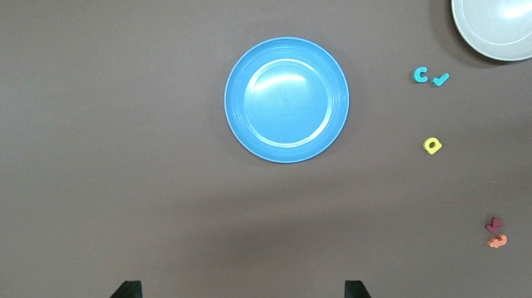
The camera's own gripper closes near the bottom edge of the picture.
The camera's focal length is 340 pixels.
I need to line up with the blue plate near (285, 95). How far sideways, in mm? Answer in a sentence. For the fingers to line up with the blue plate near (285, 95), the hand should shift 42mm right.
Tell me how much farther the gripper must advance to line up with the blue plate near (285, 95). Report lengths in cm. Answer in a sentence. The approach-axis offset between the TCP and the blue plate near (285, 95) is 40.8cm.
